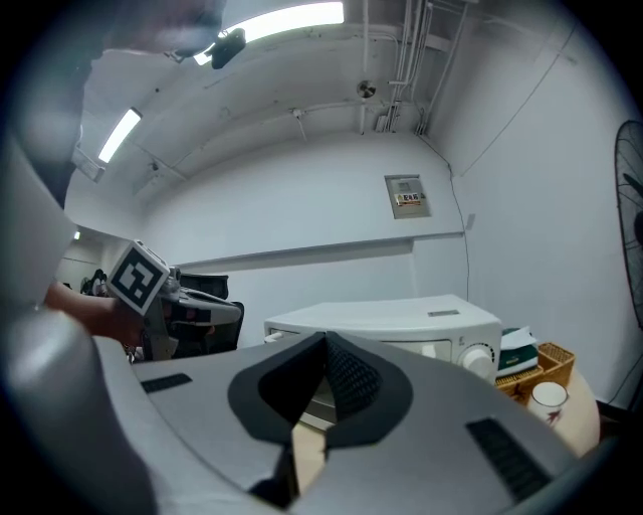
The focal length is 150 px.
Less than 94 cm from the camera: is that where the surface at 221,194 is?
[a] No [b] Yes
[a]
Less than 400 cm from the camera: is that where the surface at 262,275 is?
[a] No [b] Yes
[b]
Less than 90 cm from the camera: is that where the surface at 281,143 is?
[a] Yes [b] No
[b]
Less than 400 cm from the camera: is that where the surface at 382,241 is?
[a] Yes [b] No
[a]
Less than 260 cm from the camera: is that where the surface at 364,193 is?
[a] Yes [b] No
[a]
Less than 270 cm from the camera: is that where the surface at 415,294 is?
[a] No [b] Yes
[b]
